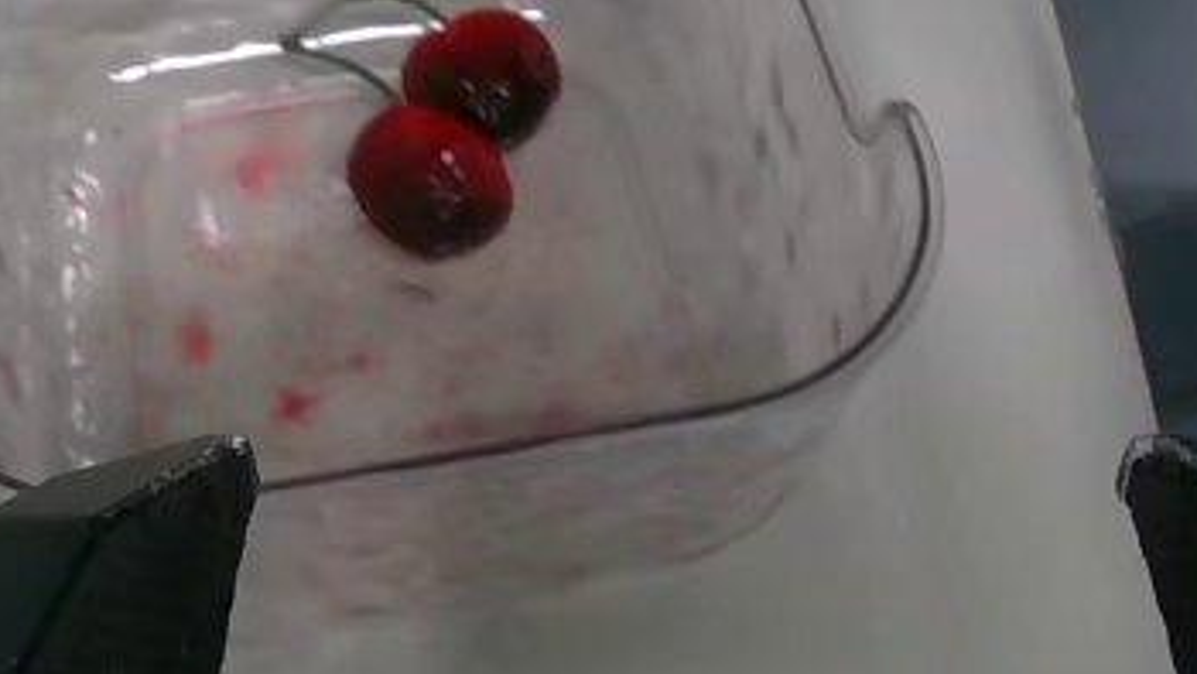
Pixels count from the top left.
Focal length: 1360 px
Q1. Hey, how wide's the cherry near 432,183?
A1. 3.3 cm.

